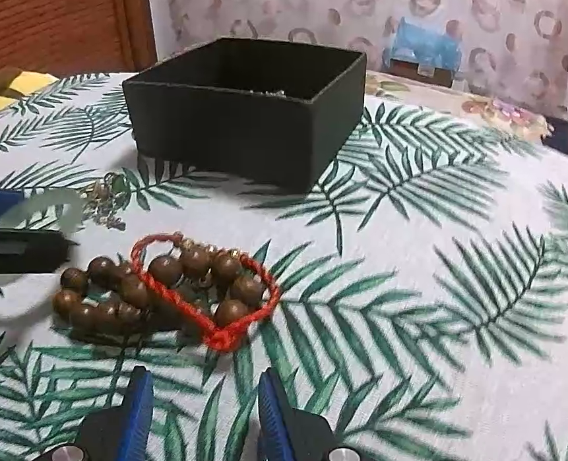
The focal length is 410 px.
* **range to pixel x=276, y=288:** 6.9 inches
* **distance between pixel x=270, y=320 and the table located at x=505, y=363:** 4.2 inches
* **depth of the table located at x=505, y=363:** 5.9 inches
